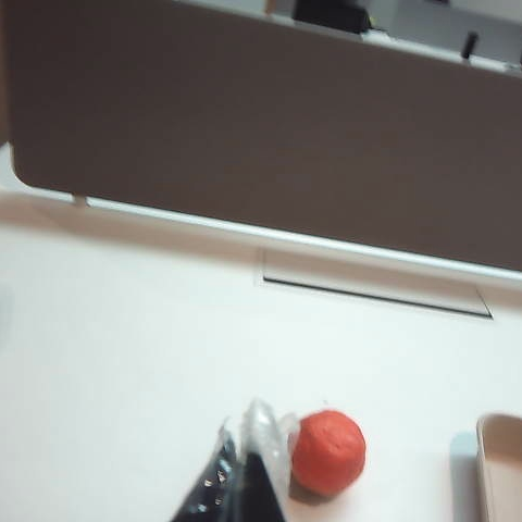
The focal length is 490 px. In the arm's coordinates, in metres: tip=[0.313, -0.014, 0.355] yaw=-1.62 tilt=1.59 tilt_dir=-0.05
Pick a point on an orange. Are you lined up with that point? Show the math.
Orange: pixel (327, 452)
Where the gripper would land, going straight down: below the picture
Gap right in the picture: about 0.092 m
Gap up in the picture: about 0.236 m
Picture right, in the arm's axes = (cos(yaw), sin(yaw)) = (cos(-1.62), sin(-1.62)) = (-0.049, -0.999)
Picture up, in the arm's axes = (-sin(yaw), cos(yaw)) = (0.999, -0.049)
Move = gap right * picture right + gap up * picture up = 0.092 * (-0.049, -0.999) + 0.236 * (0.999, -0.049) = (0.231, -0.103) m
Target = tip + move = (0.313, -0.014) + (0.231, -0.103) = (0.544, -0.117) m
Length of the move = sqrt(0.231^2 + (-0.103)^2) = 0.253 m
Lined up (within 0.02 m)? 0.253 >= 0.02, so no
